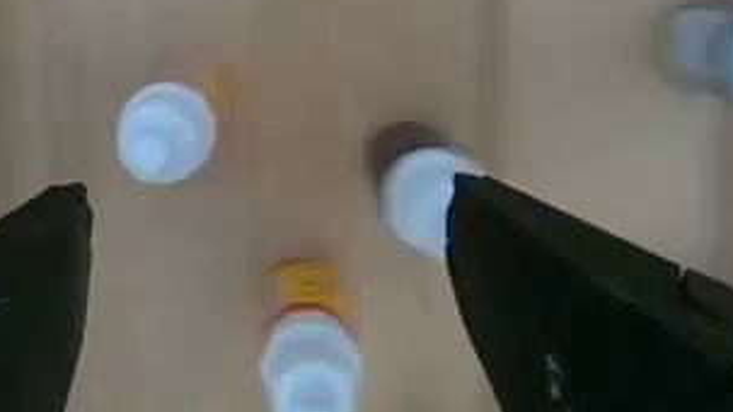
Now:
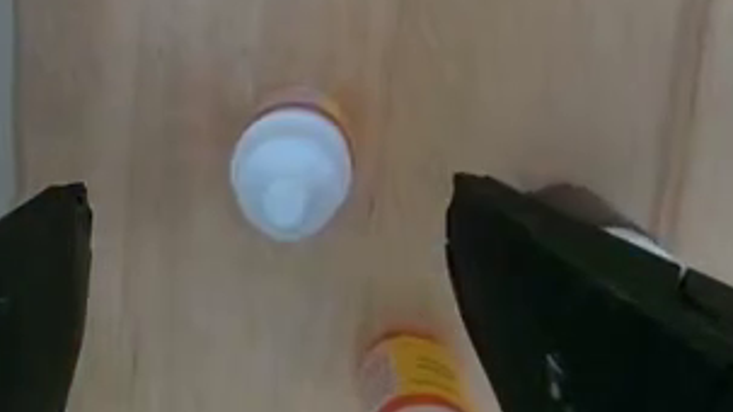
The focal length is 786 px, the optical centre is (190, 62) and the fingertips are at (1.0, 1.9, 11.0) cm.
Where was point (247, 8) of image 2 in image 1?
[131, 4]
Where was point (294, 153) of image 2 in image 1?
[169, 115]
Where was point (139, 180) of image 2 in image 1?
[60, 157]
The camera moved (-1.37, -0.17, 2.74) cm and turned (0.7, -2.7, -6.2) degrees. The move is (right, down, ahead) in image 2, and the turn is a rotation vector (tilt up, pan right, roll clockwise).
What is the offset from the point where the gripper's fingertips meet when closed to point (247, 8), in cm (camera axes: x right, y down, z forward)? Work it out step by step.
Same point in image 1: (131, 4)
Lens distortion: small
Corrected for the turn = (131, 4) rotated by (-0.7, 2.7, 6.2) degrees = (174, 10)
Disparity in x = 174 − 247 = -73 px
Pixels from centre = 174 − 190 = -16 px
Depth = (focal length × move right − pixels from centre × move ahead) / disparity = (786 × (-1.37) − (-16) × 2.74) / (-73) = (-1076.82 − (-43.84)) / (-73) = -1032.98 / (-73) = 14.2 cm
Right of the camera = (x − centre x) × depth / focal length = (247 − 190) × 14.2 / 786 = 1.0 cm
Down from the camera = (y − centre y) × depth / focal length = (8 − 62) × 14.2 / 786 = -1.0 cm
Offset = (right, down, depth) − fingertips = (1.0, -1.0, 14.2) − (1.0, 1.9, 11.0) = (0.0, -2.9, 3.2) cm
If I closed now, would that point be between the fingertips? no
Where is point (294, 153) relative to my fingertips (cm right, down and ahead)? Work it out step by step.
Same point in image 1: (169, 115)
Lens distortion: small
Corrected for the turn = (169, 115) rotated by (-0.7, 2.7, 6.2) degrees = (200, 124)
Disparity in x = 200 − 294 = -94 px
Pixels from centre = 200 − 190 = 10 px
Depth = (focal length × move right − pixels from centre × move ahead) / disparity = (786 × (-1.37) − 10 × 2.74) / (-94) = (-1076.82 − 27.4) / (-94) = -1104.22 / (-94) = 11.7 cm
Right of the camera = (x − centre x) × depth / focal length = (294 − 190) × 11.7 / 786 = 1.5 cm
Down from the camera = (y − centre y) × depth / focal length = (153 − 62) × 11.7 / 786 = 1.4 cm
Offset = (right, down, depth) − fingertips = (1.5, 1.4, 11.7) − (1.0, 1.9, 11.0) = (0.5, -0.5, 0.7) cm
If I closed now, would that point be between the fingertips? maybe
